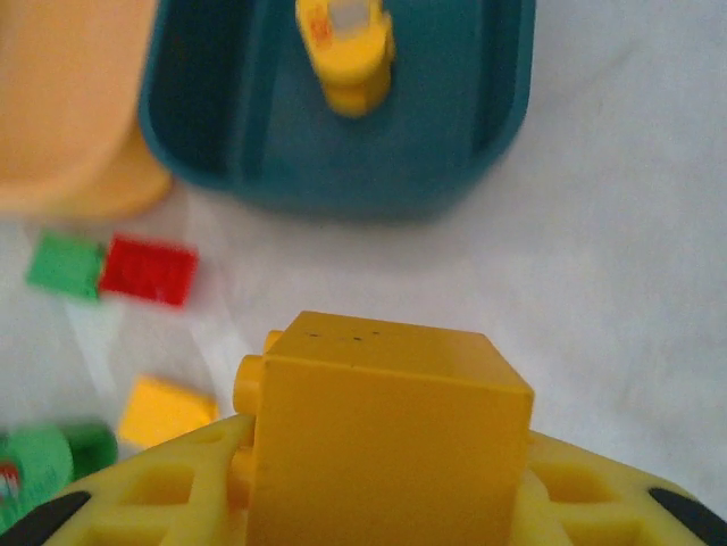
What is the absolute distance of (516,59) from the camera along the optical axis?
0.566 feet

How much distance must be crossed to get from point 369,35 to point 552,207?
12.4 cm

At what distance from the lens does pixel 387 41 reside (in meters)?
0.221

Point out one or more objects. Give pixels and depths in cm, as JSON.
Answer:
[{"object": "yellow brick", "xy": [386, 411], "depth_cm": 5.6}]

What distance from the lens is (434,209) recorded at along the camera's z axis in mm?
200

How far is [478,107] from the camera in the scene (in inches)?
9.22

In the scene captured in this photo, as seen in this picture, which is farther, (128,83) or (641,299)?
(128,83)

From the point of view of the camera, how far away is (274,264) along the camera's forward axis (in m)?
0.238

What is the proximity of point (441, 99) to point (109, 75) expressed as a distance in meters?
0.205

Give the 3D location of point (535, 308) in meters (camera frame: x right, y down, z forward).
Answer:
(0.085, 0.016, 0.213)

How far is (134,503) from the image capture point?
61mm

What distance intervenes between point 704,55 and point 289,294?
24.6cm

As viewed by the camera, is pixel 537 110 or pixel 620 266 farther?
pixel 537 110

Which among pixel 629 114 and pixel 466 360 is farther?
pixel 629 114

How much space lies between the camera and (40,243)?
24.5 centimetres

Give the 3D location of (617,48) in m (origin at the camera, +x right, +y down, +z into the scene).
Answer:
(0.138, -0.120, 0.235)

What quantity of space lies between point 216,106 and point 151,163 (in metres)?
0.048

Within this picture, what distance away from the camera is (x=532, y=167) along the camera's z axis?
0.748ft
